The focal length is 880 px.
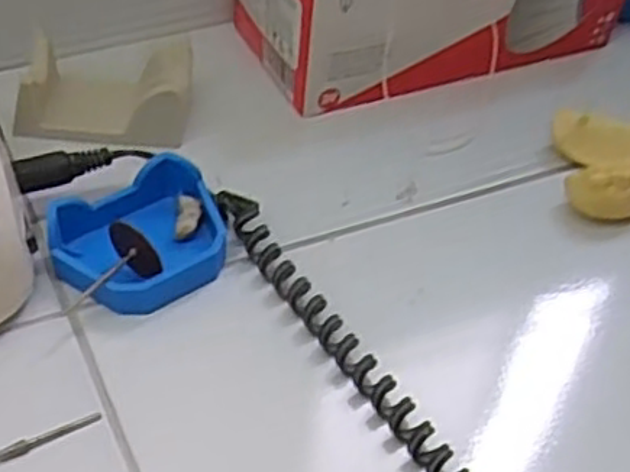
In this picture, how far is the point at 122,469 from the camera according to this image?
1.063 feet

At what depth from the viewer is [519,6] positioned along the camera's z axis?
0.508 m

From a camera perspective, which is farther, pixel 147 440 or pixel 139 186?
pixel 139 186

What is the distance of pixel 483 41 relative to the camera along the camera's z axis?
1.608 feet

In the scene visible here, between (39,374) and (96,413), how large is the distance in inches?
1.27

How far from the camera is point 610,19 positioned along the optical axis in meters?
0.551

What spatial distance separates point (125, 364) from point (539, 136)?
25.3 cm

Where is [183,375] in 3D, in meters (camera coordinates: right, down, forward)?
(-0.056, 0.059, 0.365)

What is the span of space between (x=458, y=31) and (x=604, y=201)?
0.401 ft

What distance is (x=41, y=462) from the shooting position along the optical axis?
1.063 feet

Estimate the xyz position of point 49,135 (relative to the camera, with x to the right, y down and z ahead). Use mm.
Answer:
(-141, -53, 468)

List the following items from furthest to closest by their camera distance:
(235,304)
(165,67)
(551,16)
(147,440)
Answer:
(551,16) → (165,67) → (235,304) → (147,440)

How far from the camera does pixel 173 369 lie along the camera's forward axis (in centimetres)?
36.6

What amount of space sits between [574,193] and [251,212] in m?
0.157

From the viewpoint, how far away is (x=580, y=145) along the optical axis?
0.474 meters

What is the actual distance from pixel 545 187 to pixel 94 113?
0.235 m

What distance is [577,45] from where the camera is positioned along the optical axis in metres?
0.550

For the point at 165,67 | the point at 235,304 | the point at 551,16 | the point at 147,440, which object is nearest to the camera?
the point at 147,440

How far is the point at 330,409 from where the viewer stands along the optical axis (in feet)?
1.155

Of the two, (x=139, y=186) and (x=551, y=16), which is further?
(x=551, y=16)

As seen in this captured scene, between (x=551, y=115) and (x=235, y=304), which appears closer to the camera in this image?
(x=235, y=304)

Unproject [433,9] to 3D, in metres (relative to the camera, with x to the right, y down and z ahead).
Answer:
(0.059, -0.114, 0.481)
